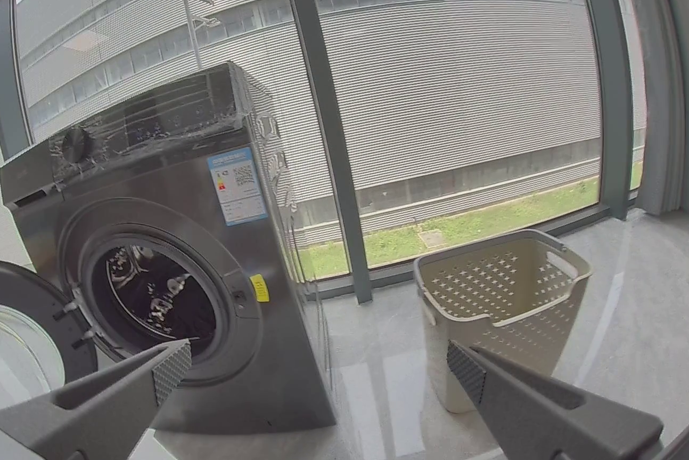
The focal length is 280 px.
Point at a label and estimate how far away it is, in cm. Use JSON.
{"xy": [234, 177], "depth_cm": 39.6}
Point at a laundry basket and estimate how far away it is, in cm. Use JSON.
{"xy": [508, 294], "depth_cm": 67.1}
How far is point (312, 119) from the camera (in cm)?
99.5
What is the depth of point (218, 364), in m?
0.515
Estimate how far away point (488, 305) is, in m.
0.681
